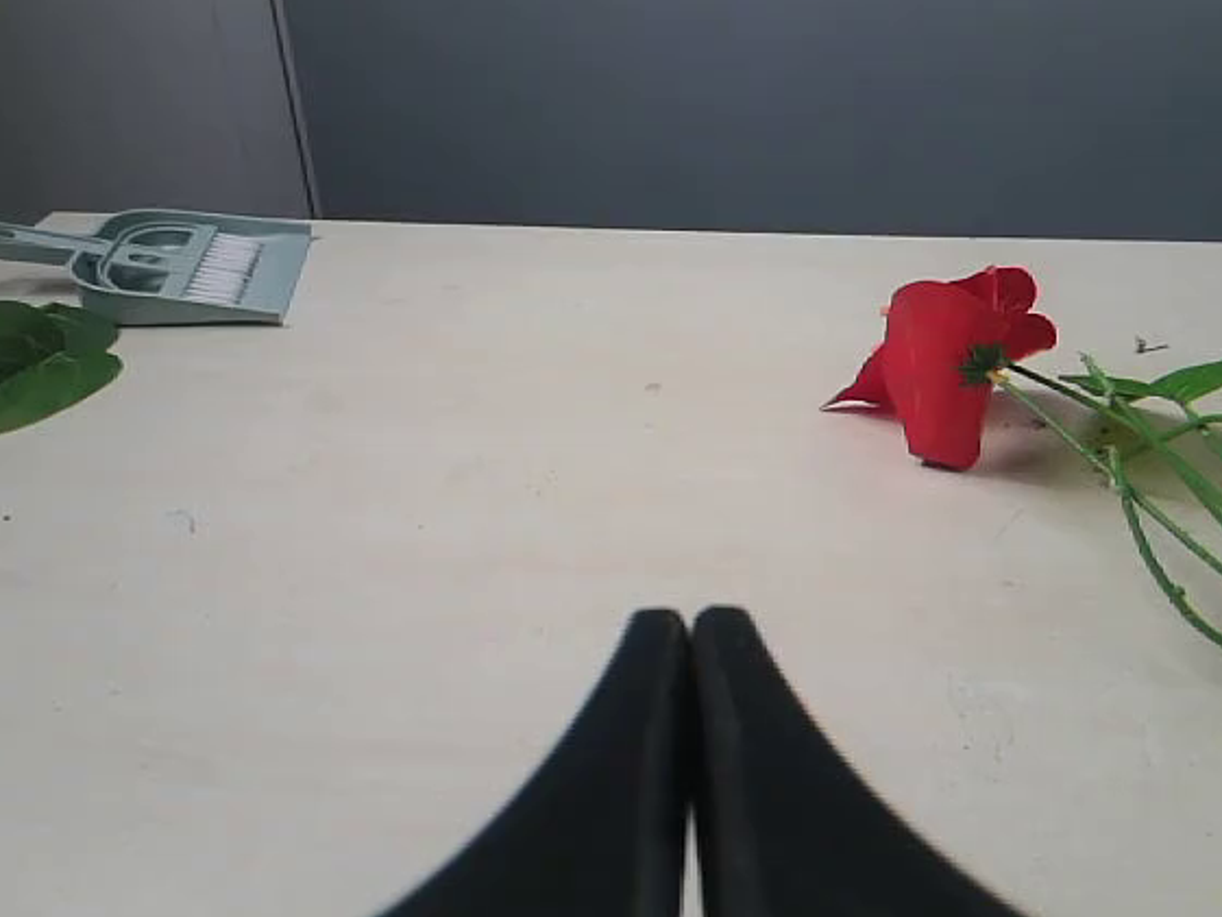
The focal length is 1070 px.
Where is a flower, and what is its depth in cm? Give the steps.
Location: (952, 358)
Edge pixels: (901, 428), (1007, 268)
Span in pixels = sqrt((1007 - 901)**2 + (428 - 268)**2) = 192 px
Real span ~ 7.9 cm
Depth = focal length * real span / span in pixels = 1070 * 7.9 / 192 = 44.0 cm
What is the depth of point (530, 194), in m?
0.923
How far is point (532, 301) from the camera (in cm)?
58.5
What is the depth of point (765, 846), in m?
0.072
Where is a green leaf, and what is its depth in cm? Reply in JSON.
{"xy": [38, 358], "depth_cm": 50.8}
